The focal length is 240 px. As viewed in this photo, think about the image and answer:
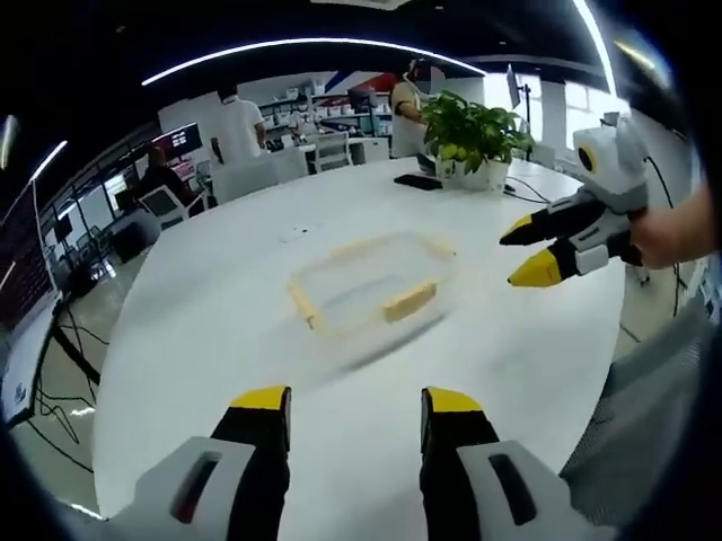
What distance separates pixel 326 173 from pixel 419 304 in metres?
0.993

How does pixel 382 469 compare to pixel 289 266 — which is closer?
pixel 382 469

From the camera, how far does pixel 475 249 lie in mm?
391

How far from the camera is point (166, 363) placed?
243 millimetres

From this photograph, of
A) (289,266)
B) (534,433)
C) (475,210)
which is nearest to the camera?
(534,433)

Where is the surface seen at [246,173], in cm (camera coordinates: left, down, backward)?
(50.2, -48.4, -92.7)

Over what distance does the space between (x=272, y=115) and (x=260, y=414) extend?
5736mm

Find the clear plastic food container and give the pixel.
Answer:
[367, 287]

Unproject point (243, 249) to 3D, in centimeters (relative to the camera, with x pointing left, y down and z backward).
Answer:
(25.0, -6.5, -48.1)

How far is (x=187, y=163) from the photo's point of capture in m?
2.340

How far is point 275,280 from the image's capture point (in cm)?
37.5

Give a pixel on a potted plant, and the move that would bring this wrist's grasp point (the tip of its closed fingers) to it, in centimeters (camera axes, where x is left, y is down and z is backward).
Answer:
[472,133], offset (-34.5, -48.4, -42.7)

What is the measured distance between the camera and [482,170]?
611 mm

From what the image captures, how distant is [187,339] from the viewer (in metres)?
0.279

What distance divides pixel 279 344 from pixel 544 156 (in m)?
3.596

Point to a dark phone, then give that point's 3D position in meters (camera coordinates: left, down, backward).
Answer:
(419,180), at (-0.209, -0.330, -0.733)

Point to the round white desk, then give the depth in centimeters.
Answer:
[203,338], 28.0 centimeters

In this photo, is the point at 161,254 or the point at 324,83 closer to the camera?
the point at 161,254

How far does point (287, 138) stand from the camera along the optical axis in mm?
4522

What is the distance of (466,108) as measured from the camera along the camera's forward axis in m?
0.536

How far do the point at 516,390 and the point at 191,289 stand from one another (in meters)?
0.532
